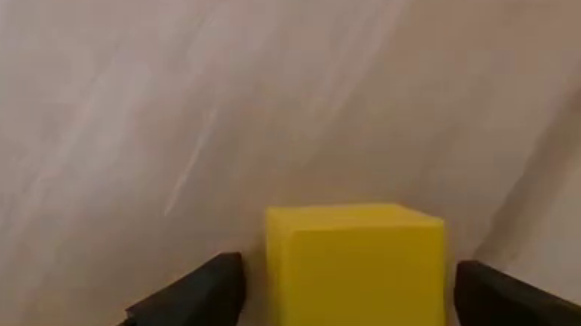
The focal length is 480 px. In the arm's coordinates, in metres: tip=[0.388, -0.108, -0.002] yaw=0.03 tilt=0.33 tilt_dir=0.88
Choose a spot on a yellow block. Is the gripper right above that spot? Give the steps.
Yellow block: pixel (356, 295)
Going straight down, the gripper lands at: (349, 286)
Error right in the image ≈ -0.007 m
Error up in the image ≈ 0.006 m
Image right, in the arm's axes = (cos(yaw), sin(yaw)) = (cos(0.03), sin(0.03)) = (1.000, 0.030)
Image up, in the arm's axes = (-sin(yaw), cos(yaw)) = (-0.030, 1.000)
Move = error right × image right + error up × image up = -0.007 × (1.000, 0.030) + 0.006 × (-0.030, 1.000) = (-0.007, 0.006) m
New position = tip + move = (0.388, -0.108) + (-0.007, 0.006) = (0.381, -0.102) m
Length of the move = √((-0.007)² + 0.006²) = 0.009 m
Lined up (within 0.02 m)? 0.009 < 0.02, so yes
